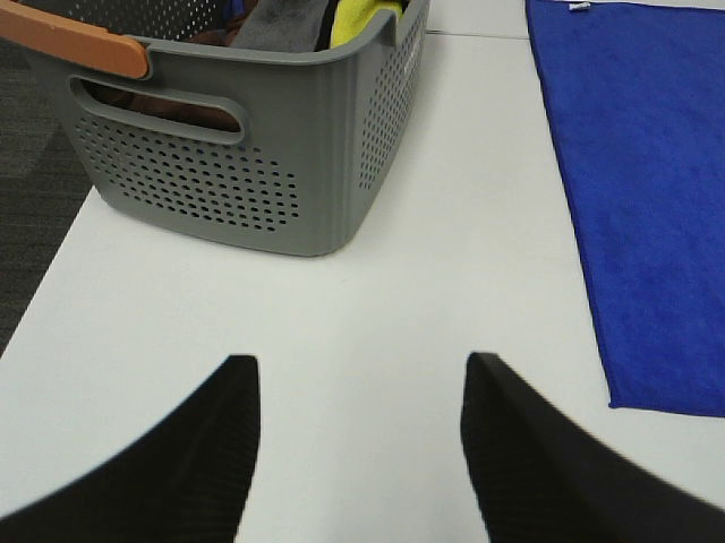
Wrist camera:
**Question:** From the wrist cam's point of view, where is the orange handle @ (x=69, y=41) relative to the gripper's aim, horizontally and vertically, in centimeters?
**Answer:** Left 16.6 cm; up 6.8 cm

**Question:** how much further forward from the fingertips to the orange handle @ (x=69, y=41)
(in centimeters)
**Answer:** Approximately 25.2 cm

